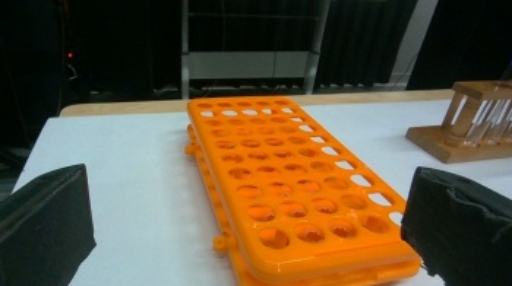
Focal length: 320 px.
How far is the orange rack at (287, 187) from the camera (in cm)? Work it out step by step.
Physical span ≈ 12.8 cm
Edge pixels: (213, 211), (370, 171)
Span in the image = √((370 − 213)² + (211 − 171)²) = 162 px
Distance = focal length × physical span / span in the image = 320 × 12.8 / 162 = 25.3 cm
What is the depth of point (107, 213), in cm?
26.6
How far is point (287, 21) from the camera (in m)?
2.072
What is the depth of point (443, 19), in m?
1.310
